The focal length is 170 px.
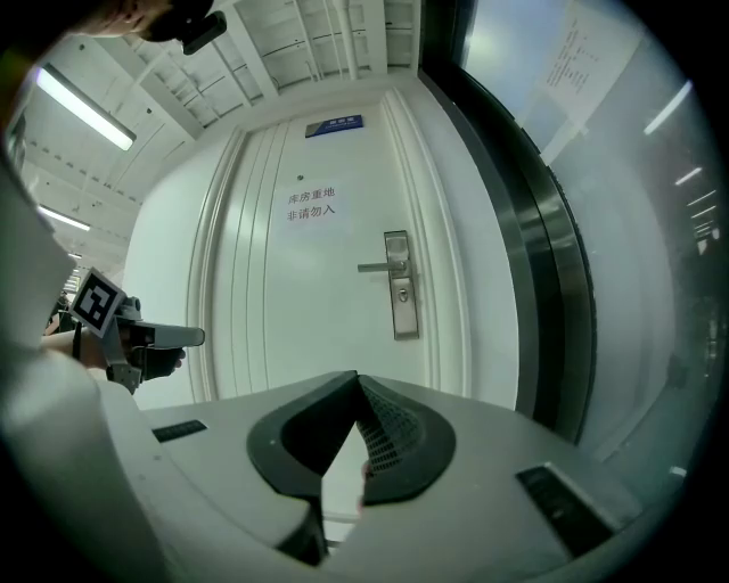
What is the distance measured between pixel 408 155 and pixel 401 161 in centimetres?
3.8

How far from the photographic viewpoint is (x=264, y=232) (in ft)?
1.957

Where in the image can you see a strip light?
(81,103)

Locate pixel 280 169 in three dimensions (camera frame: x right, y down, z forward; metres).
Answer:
(-0.385, -0.556, 0.656)

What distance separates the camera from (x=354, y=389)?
96 millimetres

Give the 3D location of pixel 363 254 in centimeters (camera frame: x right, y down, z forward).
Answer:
(0.0, -11.1, 54.5)

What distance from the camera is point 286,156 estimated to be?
669mm

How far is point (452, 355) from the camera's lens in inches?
16.61

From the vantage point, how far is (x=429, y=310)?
46.5 centimetres

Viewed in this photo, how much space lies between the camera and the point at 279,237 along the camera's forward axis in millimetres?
586

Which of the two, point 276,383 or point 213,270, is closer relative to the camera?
point 276,383

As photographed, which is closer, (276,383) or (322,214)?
(276,383)

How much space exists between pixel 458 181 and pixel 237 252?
2.947 ft

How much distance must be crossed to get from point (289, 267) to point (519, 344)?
798 mm

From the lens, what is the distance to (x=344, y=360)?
492 millimetres

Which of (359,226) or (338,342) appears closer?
(338,342)

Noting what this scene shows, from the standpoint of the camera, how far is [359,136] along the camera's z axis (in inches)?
25.69

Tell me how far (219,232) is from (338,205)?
565 mm
